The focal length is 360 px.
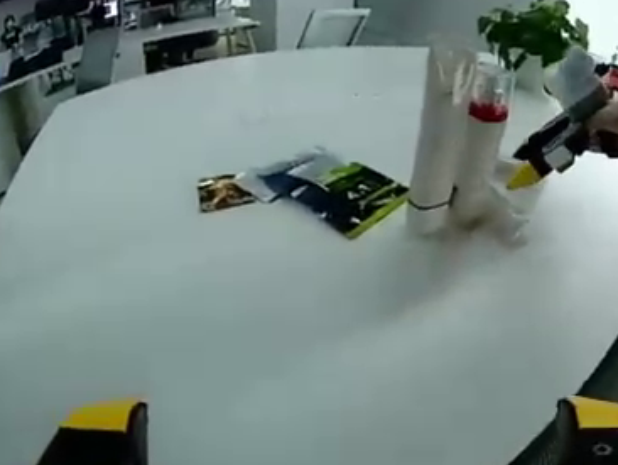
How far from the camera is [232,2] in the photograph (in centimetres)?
469.9

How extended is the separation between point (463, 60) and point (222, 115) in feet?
1.51

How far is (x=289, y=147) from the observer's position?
1.598ft

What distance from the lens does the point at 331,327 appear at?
0.26 metres

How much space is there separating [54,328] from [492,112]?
1.430 ft

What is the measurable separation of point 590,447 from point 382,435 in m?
0.15

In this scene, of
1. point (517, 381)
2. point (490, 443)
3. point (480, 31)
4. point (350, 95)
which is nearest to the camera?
point (490, 443)

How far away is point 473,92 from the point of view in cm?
27.0

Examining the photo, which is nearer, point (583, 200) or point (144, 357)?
point (144, 357)

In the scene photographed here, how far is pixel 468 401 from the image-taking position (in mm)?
203

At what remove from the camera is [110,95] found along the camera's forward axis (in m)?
0.81

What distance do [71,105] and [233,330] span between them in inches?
36.28

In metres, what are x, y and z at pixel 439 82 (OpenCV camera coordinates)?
(0.098, -0.117, 0.245)

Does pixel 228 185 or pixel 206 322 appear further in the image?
pixel 228 185

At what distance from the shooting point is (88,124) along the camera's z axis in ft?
2.10

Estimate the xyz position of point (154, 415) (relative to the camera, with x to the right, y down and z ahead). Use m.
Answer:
(-0.107, 0.120, 0.201)

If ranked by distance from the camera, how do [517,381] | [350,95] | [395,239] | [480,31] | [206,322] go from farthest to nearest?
1. [480,31]
2. [350,95]
3. [395,239]
4. [206,322]
5. [517,381]

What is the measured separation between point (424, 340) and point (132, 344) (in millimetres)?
225

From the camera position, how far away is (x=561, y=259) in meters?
0.31

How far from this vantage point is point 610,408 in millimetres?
72

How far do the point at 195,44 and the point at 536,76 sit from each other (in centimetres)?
297.5

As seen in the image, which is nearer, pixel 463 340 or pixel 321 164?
pixel 463 340

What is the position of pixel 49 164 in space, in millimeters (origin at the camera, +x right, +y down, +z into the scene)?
(-466, -122, 503)
